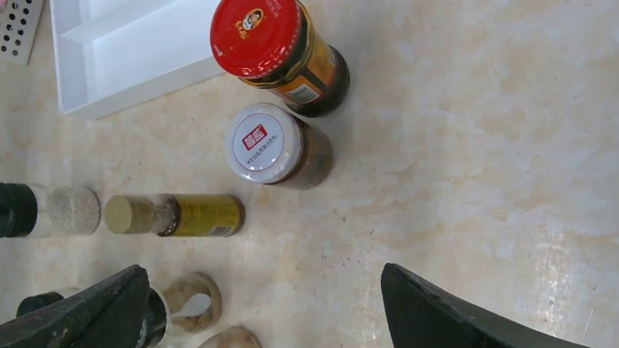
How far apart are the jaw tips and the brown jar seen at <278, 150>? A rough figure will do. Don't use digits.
sixteen centimetres
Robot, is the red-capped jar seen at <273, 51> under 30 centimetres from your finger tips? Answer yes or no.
yes
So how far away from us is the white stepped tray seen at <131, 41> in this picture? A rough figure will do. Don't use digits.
forty-eight centimetres
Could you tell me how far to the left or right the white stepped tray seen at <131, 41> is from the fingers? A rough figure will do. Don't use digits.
left: seventeen centimetres
